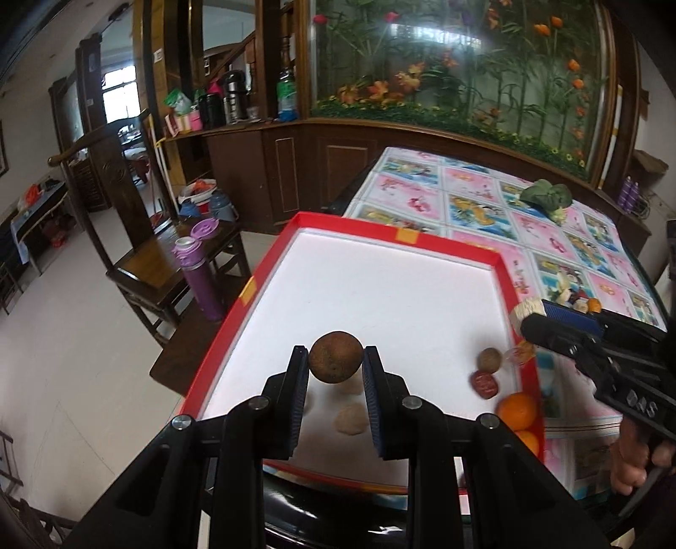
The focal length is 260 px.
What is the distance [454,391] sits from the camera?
18.2 cm

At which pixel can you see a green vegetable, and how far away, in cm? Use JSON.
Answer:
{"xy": [545, 197], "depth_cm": 41.8}

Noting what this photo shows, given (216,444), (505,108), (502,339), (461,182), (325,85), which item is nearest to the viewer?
(216,444)

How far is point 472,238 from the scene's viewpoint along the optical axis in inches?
13.87

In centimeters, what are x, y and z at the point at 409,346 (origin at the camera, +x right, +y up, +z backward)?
(6.3, -5.2, -21.2)

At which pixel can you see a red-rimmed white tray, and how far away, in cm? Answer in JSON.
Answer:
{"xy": [423, 243], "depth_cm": 29.6}

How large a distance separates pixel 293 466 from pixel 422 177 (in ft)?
1.848

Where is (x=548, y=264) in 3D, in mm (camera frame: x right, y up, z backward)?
(341, 34, -313)

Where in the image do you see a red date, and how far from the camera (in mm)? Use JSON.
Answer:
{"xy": [485, 383], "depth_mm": 173}

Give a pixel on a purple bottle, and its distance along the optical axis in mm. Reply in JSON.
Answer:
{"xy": [199, 275], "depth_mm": 487}

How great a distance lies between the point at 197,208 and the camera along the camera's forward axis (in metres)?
1.434

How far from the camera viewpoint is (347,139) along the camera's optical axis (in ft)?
4.113

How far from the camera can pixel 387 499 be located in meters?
0.128

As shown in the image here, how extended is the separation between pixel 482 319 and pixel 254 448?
9.76 inches

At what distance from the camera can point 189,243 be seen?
0.447 meters

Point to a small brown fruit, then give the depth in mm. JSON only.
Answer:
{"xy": [490, 360], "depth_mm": 183}

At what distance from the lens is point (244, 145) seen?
4.147 ft

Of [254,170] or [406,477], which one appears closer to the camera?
[406,477]

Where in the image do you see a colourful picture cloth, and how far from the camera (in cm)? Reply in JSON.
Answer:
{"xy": [478, 186], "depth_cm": 50.6}

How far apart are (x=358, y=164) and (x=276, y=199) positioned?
1.780 ft

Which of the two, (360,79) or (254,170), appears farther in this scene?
(254,170)

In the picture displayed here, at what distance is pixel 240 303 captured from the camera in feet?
0.681

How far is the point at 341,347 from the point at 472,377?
0.457ft
